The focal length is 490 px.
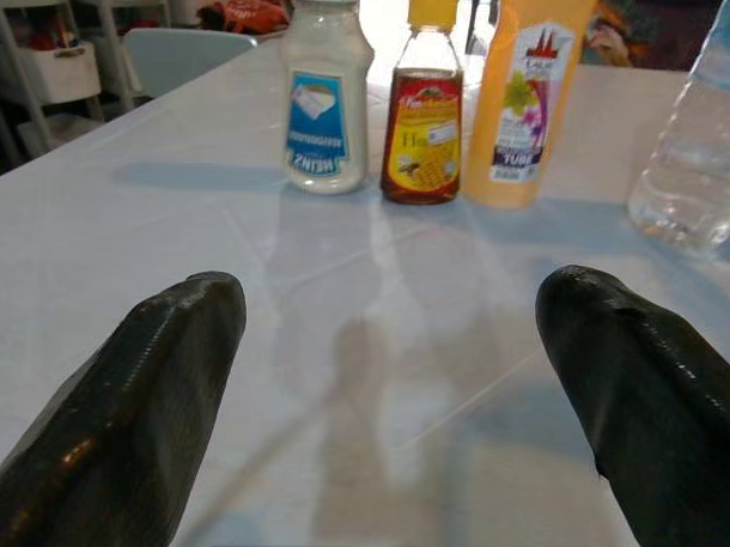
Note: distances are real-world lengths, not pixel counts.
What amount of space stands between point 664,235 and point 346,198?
211mm

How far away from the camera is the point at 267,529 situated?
0.514 feet

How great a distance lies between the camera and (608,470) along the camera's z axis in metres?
0.080

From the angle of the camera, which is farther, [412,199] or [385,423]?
[412,199]

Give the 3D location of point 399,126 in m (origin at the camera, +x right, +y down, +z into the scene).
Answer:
(0.022, -0.094, 0.308)

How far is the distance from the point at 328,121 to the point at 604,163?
0.844 feet

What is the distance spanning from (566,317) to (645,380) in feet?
0.079

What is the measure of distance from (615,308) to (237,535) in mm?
135

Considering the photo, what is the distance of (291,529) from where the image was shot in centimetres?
15.7

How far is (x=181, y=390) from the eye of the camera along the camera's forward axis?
0.237 ft

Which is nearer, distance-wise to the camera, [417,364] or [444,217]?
[417,364]

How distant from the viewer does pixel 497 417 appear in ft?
0.644

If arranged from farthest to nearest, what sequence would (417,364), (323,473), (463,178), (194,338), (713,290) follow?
(463,178) → (713,290) → (417,364) → (323,473) → (194,338)

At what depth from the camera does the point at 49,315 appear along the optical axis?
23.1cm

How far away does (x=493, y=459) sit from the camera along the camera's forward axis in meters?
0.181

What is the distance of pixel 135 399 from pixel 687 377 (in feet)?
0.234

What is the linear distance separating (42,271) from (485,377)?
235 millimetres

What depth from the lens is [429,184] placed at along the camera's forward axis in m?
0.323

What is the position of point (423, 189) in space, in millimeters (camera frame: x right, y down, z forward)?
(39, -56, 325)

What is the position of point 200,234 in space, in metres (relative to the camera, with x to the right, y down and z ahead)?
(-0.100, -0.024, 0.296)

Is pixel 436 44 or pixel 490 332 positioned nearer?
pixel 490 332

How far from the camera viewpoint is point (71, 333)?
0.222 metres

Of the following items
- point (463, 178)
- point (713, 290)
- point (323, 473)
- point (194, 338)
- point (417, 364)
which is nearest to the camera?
point (194, 338)
